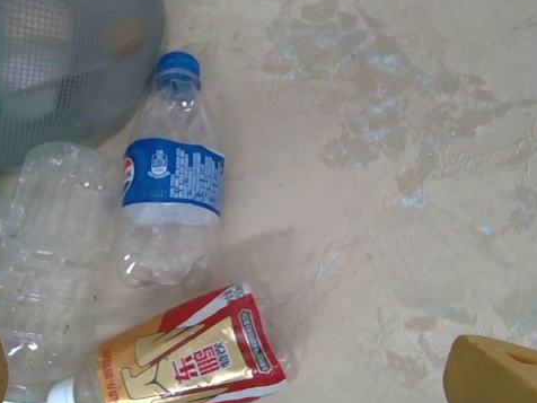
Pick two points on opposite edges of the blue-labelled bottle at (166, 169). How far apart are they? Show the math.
Actual span ≈ 6.0 cm
Edges: (124, 167), (222, 173)
Apparent span = √((222 − 124)² + (173 − 167)²) = 98 px
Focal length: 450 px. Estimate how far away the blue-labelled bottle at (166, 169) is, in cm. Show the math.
Depth = focal length × actual span ÷ apparent span = 450 × 6.0 ÷ 98 = 27.6 cm
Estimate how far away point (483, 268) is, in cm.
27.5
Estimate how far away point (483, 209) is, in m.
0.285
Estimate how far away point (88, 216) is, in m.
0.255
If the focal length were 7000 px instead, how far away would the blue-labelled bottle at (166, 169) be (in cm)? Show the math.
Depth = focal length × actual span ÷ apparent span = 7000 × 6.0 ÷ 98 = 428.6 cm
